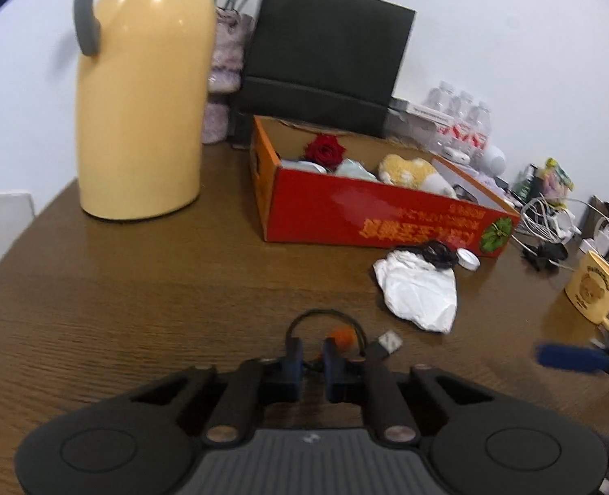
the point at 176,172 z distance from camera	260 mm
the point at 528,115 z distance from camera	604 mm
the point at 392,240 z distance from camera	291 mm
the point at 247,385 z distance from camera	80 mm
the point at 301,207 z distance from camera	248 mm
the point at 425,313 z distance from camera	213 mm
